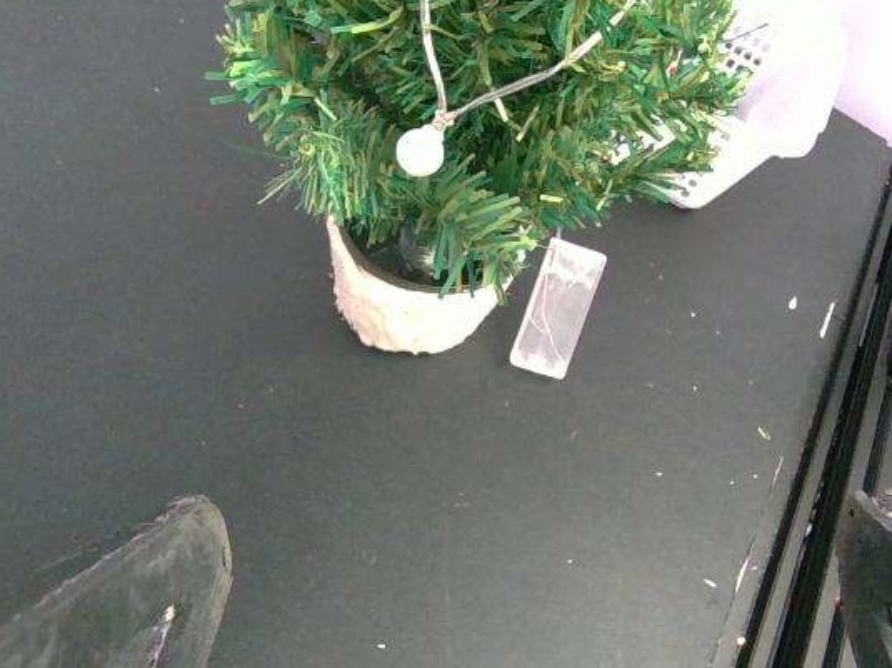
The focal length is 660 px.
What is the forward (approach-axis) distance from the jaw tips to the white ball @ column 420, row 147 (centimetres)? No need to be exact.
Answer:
The white ball @ column 420, row 147: 14 cm.
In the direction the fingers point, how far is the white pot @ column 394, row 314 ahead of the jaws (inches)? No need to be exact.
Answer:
About 9 in, forward only.
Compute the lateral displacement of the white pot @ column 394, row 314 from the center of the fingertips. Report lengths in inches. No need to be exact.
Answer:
3 in to the left.
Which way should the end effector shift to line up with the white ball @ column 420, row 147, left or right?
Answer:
Should be left.
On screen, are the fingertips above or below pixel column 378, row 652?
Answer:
The fingertips appear above pixel column 378, row 652 in the image.
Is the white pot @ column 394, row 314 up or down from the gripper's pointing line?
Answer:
In the gripper frame, the vertical direction toward the white pot @ column 394, row 314 is down.
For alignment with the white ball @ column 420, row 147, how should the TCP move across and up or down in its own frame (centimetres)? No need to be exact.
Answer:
Move 4 cm to the left and 3 cm up.
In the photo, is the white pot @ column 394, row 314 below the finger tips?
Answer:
No.
